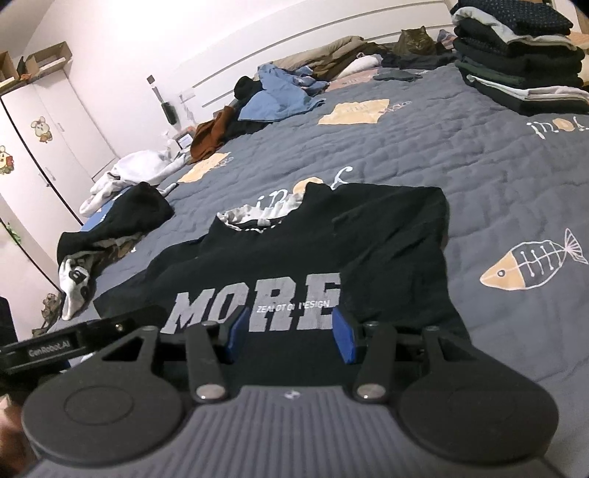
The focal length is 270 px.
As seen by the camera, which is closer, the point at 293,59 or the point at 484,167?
the point at 484,167

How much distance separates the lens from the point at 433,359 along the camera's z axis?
0.213 ft

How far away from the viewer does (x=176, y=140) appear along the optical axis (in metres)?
1.76

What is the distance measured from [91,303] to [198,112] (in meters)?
1.64

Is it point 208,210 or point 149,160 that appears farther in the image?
point 149,160

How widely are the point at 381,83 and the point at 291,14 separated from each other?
0.88m

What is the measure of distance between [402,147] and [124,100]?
2283 mm

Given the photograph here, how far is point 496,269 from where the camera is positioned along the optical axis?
21.7 centimetres

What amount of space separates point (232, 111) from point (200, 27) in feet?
3.19

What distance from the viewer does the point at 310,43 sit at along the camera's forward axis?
1.27 metres

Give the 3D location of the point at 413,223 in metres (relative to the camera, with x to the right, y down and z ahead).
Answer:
(0.140, -0.027, 0.290)

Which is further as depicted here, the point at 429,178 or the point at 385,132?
the point at 385,132

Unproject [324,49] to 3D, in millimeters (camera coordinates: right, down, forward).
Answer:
(164, -978, 1098)

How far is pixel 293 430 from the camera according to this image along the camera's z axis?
0.149 feet

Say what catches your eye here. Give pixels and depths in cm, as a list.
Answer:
- black garment [122,217]: 65.0 cm
- cat [414,40]: 86.3 cm
- black T-shirt [353,239]: 31.1 cm
- grey quilted bedspread [479,166]: 32.4 cm

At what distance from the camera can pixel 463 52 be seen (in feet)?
1.66

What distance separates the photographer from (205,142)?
103.9cm

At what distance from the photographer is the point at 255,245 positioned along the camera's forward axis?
397 millimetres
